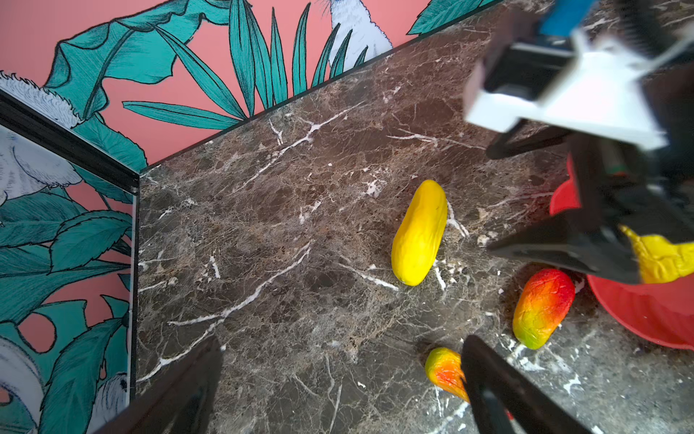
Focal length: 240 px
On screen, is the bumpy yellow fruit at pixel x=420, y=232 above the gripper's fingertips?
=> Yes.
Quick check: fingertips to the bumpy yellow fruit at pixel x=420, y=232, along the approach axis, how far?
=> Looking down the gripper's axis, the fingertips are behind the bumpy yellow fruit at pixel x=420, y=232 by 17.3 centimetres.
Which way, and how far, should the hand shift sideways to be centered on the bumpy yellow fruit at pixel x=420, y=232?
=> The left-right offset of the bumpy yellow fruit at pixel x=420, y=232 with respect to the end effector is 8.9 centimetres right.
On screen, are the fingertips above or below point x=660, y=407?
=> The fingertips appear above point x=660, y=407 in the picture.
